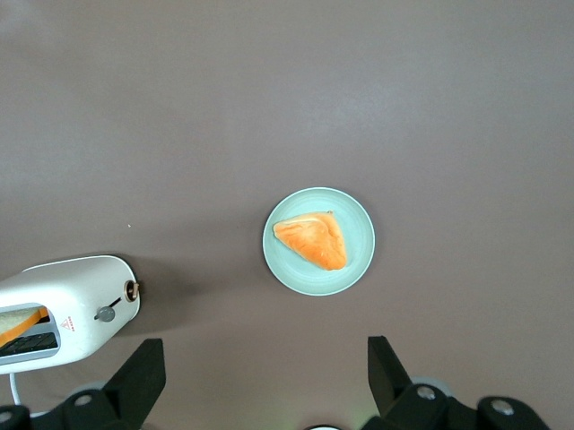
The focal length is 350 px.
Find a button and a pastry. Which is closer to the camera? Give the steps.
Button: pixel (106, 313), depth ~ 51.6 cm
Pastry: pixel (314, 241), depth ~ 59.3 cm
Depths: 51.6 < 59.3
Closer: button
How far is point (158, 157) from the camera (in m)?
0.62
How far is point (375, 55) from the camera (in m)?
0.59
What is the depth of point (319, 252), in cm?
59.9
